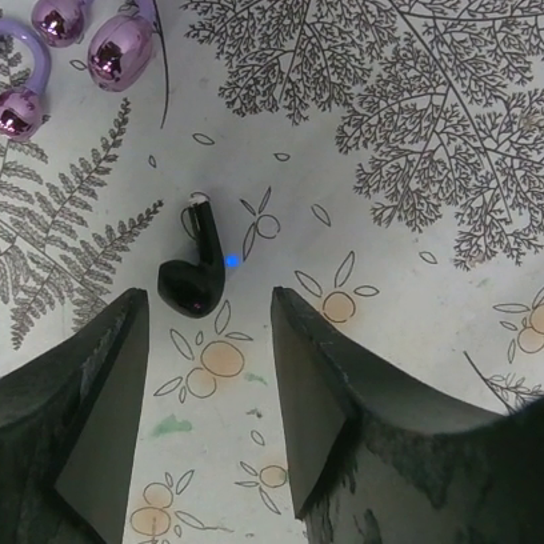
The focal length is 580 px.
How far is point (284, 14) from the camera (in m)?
0.15
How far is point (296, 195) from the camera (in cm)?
15.7
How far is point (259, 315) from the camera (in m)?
0.17
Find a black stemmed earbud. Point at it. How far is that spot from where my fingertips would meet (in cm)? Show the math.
Where the fingertips would meet: pixel (209, 301), depth ≈ 14.9 cm
Black stemmed earbud: pixel (191, 268), depth ≈ 15.5 cm
Forward = object depth - fingertip depth = 15.5 - 14.9 = 0.6 cm
Right of the fingertips ≈ -0.5 cm
Down from the fingertips ≈ -0.8 cm
Total distance = √(forward² + right² + down²) = √(0.6² + (-0.5)² + (-0.8)²) = 1.1 cm
